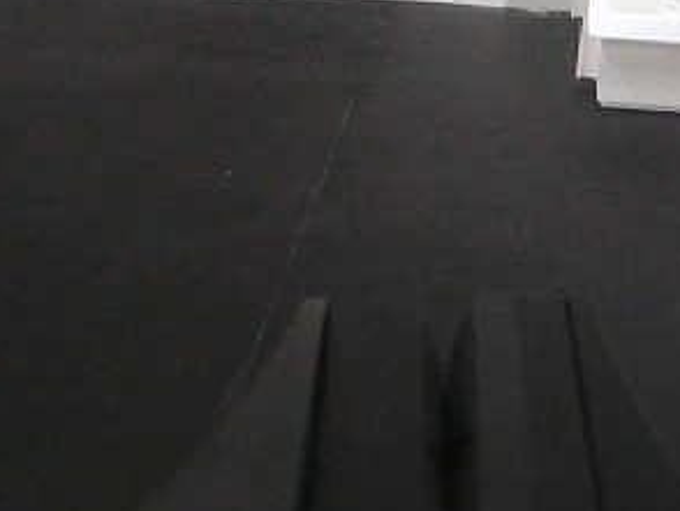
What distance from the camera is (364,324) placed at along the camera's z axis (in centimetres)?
11.3

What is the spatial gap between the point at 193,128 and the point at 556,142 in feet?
0.669

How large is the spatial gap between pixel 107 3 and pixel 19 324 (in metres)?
0.432

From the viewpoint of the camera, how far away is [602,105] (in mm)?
681

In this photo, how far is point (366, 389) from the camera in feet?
0.337

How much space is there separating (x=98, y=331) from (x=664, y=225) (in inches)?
10.51

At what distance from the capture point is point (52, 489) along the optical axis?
1.282ft

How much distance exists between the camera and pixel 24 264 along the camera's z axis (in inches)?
20.19

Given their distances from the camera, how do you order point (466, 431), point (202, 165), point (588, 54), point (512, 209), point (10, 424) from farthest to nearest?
point (588, 54) > point (202, 165) > point (512, 209) > point (10, 424) > point (466, 431)

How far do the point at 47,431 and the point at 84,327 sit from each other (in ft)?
0.208

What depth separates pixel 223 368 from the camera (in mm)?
447

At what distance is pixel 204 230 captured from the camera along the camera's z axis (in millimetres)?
542

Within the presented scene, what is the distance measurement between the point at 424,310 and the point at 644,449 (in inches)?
15.36

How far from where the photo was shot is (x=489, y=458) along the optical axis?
8.9 cm

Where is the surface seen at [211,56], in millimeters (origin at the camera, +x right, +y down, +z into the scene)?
(-85, -131, 751)

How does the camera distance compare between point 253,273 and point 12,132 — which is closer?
point 253,273

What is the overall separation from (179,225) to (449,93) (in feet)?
0.739

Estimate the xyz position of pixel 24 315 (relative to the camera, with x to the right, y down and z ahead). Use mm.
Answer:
(-124, 22, 477)

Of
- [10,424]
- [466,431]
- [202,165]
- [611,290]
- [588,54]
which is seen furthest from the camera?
[588,54]

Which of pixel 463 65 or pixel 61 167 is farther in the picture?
pixel 463 65

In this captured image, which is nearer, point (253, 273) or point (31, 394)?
point (31, 394)

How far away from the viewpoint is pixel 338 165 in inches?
23.75

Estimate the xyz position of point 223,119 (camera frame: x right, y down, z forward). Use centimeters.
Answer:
(-6.7, -7.8, 65.9)
